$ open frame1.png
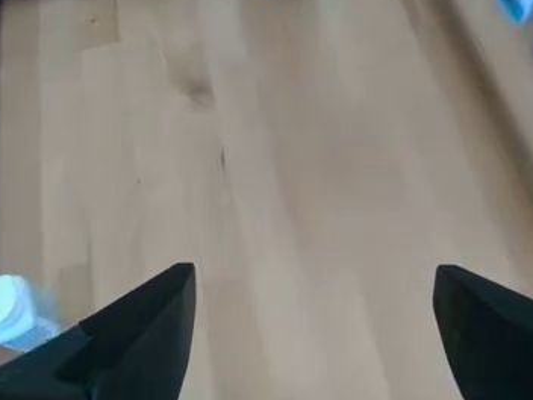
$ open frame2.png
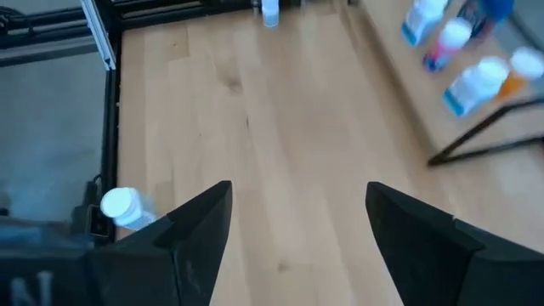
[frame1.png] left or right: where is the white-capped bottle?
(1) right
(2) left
(2) left

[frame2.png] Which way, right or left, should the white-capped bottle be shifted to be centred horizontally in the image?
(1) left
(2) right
(2) right

